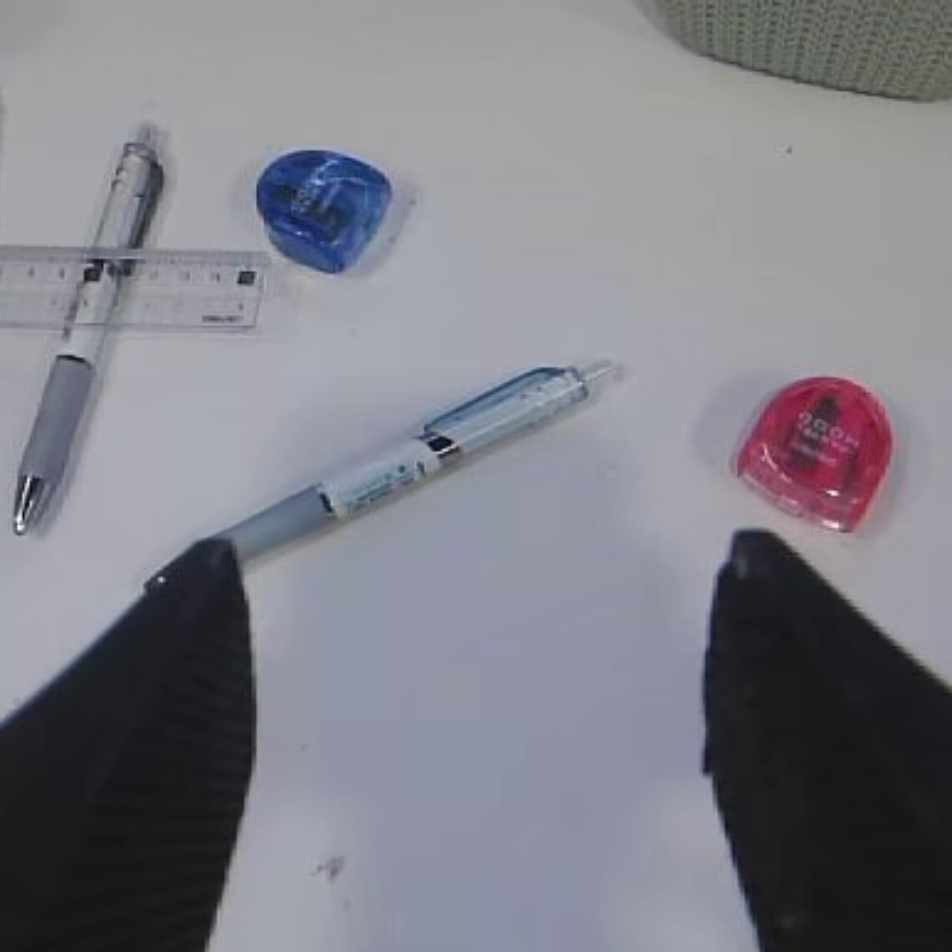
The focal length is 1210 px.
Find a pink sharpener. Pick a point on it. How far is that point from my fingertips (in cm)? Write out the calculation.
Where the fingertips would meet: pixel (470, 571), depth: about 12.1 cm
Pink sharpener: pixel (822, 450), depth: about 33.8 cm
Forward = object depth - fingertip depth = 33.8 - 12.1 = 21.7 cm
Right of the fingertips: about 9.6 cm
Down from the fingertips: about 1.2 cm
Total distance = sqrt(forward^2 + right^2 + down^2) = sqrt(21.7^2 + 9.6^2 + 1.2^2) = 23.8 cm
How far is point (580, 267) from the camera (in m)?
0.390
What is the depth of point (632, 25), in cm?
43.9
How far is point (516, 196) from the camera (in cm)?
40.6
